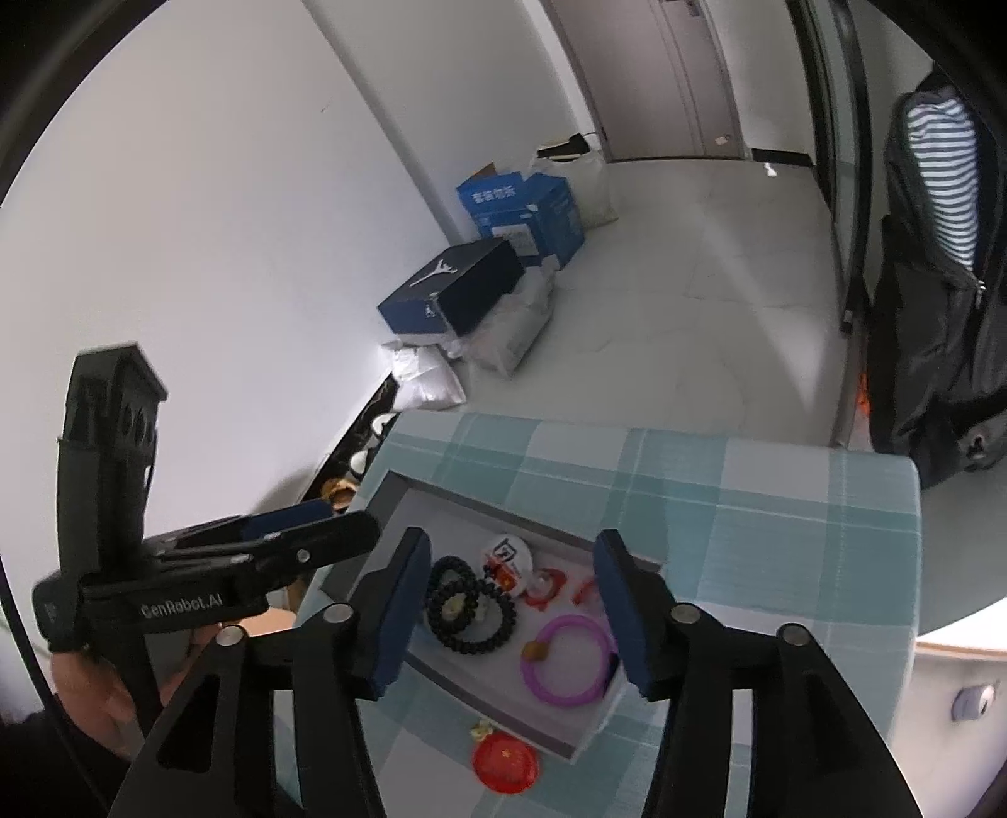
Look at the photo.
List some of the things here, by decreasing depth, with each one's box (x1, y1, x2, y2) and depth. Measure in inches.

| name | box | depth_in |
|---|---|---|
| white plastic bag | [531, 150, 618, 230] | 45.0 |
| blue cardboard box | [457, 172, 583, 268] | 42.1 |
| white plastic bag | [390, 345, 466, 412] | 39.4 |
| white plastic bag | [464, 267, 553, 376] | 36.9 |
| blue cardboard box | [378, 238, 524, 345] | 34.7 |
| black beaded bracelet | [426, 556, 478, 634] | 9.4 |
| black beaded bracelet | [427, 580, 517, 655] | 8.2 |
| gray shallow box | [322, 472, 626, 761] | 7.7 |

